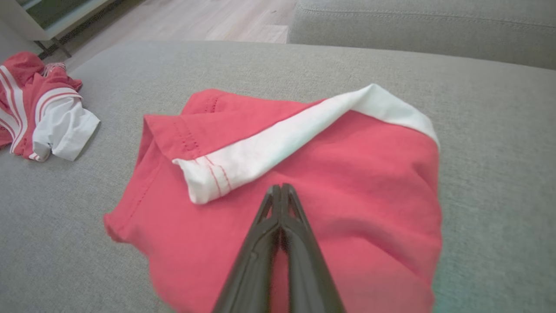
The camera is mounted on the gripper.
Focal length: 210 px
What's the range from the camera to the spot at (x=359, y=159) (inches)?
4.4 inches

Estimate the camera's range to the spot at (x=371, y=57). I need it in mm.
246 millimeters

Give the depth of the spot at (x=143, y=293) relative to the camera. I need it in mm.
145 millimeters

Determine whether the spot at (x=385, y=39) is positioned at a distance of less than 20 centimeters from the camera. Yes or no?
no

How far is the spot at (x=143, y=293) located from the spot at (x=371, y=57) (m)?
0.314 meters

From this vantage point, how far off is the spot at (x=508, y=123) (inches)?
6.3 inches

